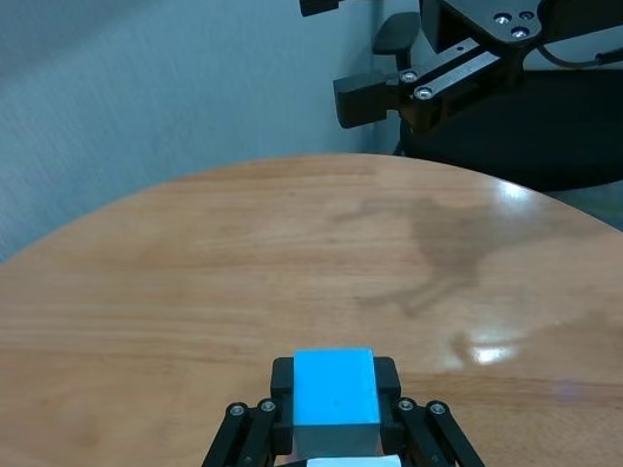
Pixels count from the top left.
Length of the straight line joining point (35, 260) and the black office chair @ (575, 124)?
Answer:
Looks like 1031 mm.
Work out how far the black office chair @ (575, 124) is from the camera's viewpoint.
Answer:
993 mm from the camera.
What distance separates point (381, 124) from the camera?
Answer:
Somewhere near 1396 mm.
